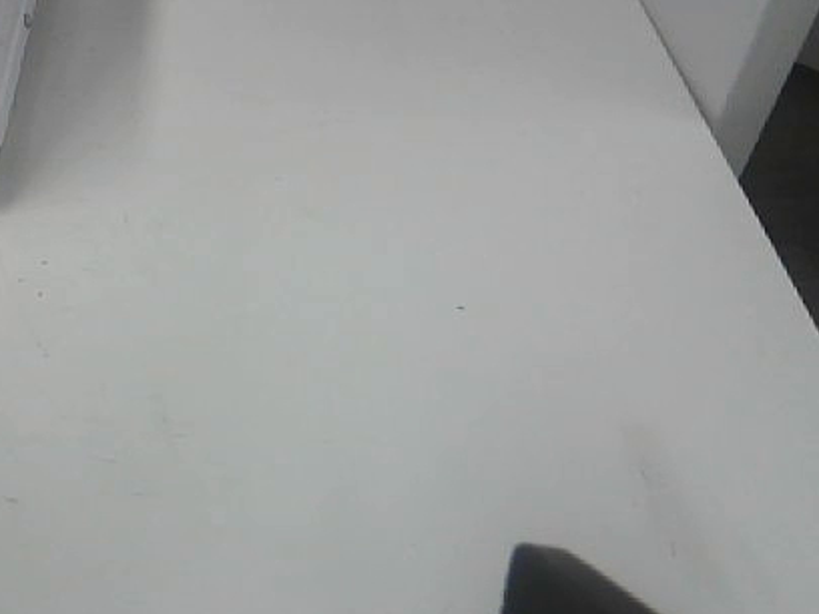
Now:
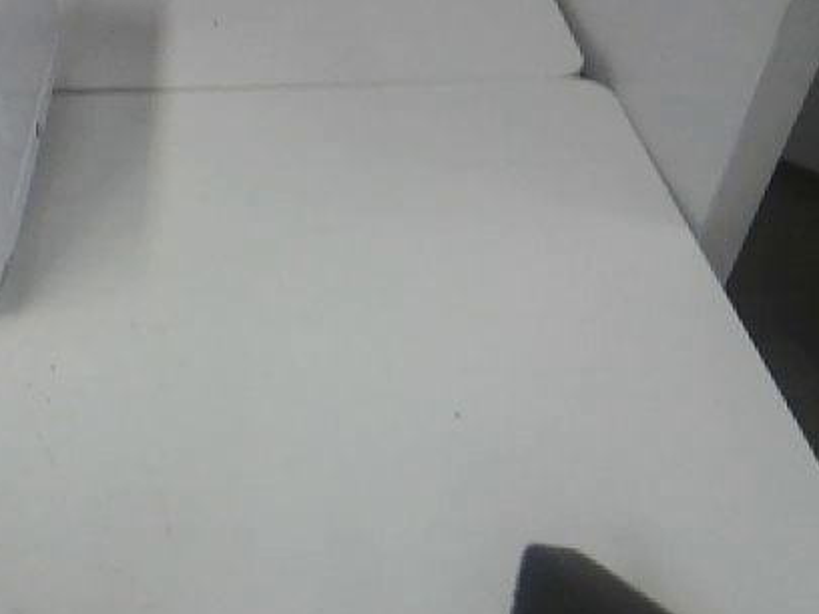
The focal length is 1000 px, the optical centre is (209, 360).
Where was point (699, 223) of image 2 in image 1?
[716, 116]
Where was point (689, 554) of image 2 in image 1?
[688, 454]
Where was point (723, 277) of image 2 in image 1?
[740, 172]
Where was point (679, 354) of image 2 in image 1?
[687, 252]
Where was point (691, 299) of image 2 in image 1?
[702, 197]
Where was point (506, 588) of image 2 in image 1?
[502, 487]
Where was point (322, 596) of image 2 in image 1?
[315, 495]
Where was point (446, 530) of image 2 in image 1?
[442, 430]
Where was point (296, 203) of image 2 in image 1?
[295, 97]
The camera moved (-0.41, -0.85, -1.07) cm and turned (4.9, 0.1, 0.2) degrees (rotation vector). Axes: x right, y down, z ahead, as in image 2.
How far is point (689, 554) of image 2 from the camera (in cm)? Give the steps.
In image 1: (688, 454)
Lens distortion: small
Without the rotation = (688, 454) rotated by (-4.9, -0.1, -0.2) degrees = (692, 539)
Disparity in y = 539 - 554 = -15 px
Pixels from centre = 539 - 360 = 179 px
Depth = (focal length * move down - pixels from centre * move ahead) / disparity = (1000 * (-0.85) - 179 * (-1.07)) / (-15) = (-850 - (-191.53)) / (-15) = -658.47 / (-15) = 43.9 cm
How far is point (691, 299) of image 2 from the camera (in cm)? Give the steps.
In image 1: (702, 197)
Lens distortion: small
Without the rotation = (702, 197) rotated by (-4.9, -0.1, -0.2) degrees = (694, 282)
Disparity in y = 282 - 299 = -17 px
Pixels from centre = 282 - 360 = -78 px
Depth = (focal length * move down - pixels from centre * move ahead) / disparity = (1000 * (-0.85) - (-78) * (-1.07)) / (-17) = (-850 - 83.46) / (-17) = -933.46 / (-17) = 54.9 cm
